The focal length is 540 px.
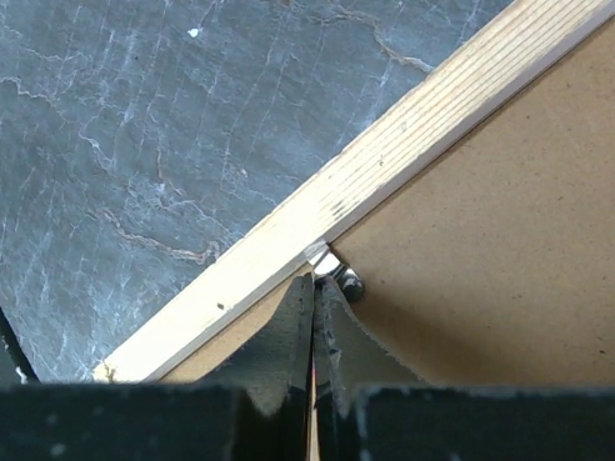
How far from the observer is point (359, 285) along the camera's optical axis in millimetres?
147

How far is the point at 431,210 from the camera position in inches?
5.47

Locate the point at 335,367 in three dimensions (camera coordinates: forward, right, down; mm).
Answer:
(83, 4, 21)

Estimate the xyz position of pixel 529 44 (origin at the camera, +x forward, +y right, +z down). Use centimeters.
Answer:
(12.0, 5.0, -4.2)

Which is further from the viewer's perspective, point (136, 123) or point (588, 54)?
point (136, 123)

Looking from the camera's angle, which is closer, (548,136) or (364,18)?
(548,136)

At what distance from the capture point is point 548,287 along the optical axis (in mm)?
124

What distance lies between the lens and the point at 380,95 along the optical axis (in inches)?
6.26

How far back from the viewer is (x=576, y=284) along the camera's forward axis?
0.121 meters

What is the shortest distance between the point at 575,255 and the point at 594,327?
17 millimetres

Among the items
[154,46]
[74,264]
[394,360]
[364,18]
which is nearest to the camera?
[394,360]

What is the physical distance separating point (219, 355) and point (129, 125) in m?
0.099

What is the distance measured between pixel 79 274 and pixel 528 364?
0.587 ft

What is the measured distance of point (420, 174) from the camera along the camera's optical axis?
0.141m

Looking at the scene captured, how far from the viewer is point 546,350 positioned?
124 millimetres

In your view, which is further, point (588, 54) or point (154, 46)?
point (154, 46)

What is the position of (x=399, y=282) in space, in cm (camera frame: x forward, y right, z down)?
(14.3, 2.4, 1.4)

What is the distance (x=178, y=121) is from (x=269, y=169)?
0.151 ft

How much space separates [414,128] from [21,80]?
0.203 meters

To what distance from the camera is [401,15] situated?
0.512ft

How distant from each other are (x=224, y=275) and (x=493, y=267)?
7.7cm

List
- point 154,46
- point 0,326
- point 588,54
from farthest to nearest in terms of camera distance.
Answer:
point 0,326 > point 154,46 > point 588,54

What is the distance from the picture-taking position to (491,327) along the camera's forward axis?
0.427 feet
